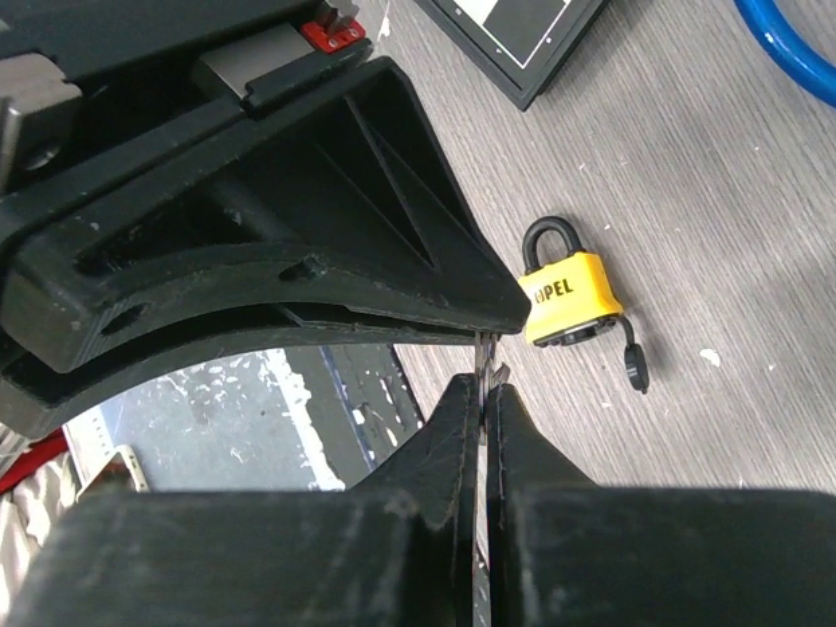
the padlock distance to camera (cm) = 28.8
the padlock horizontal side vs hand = right
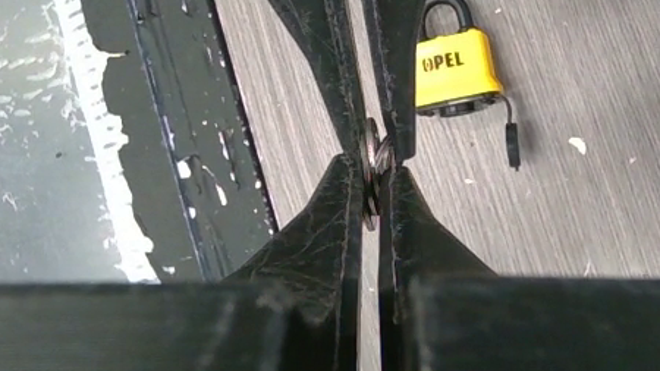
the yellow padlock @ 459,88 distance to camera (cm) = 32.5
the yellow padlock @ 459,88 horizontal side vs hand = right
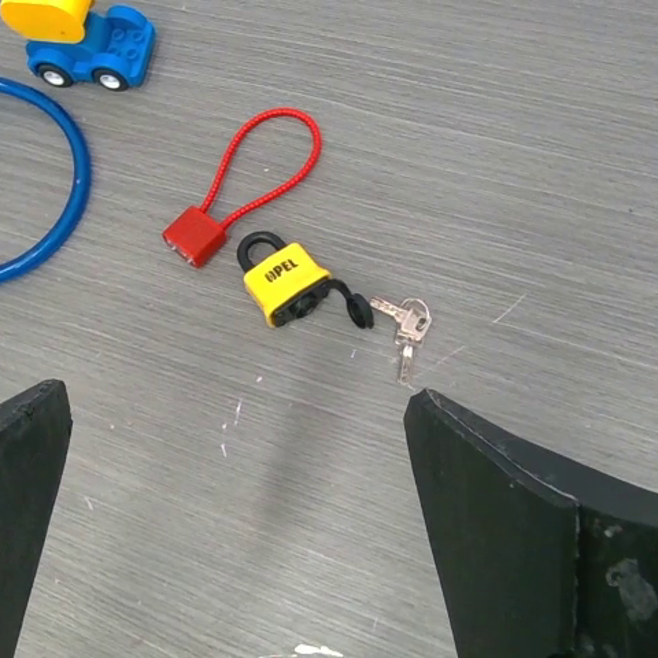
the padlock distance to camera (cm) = 37.7
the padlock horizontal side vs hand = right
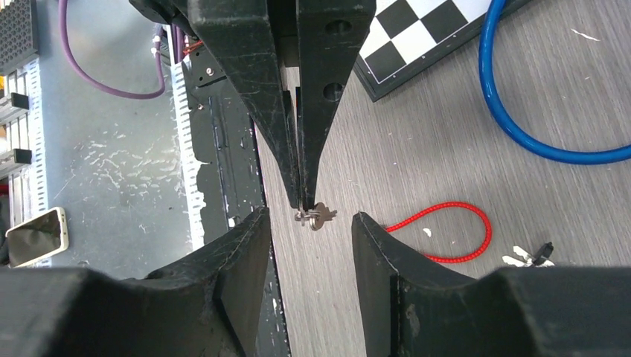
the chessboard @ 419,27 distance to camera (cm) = 34.5
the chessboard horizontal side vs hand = right
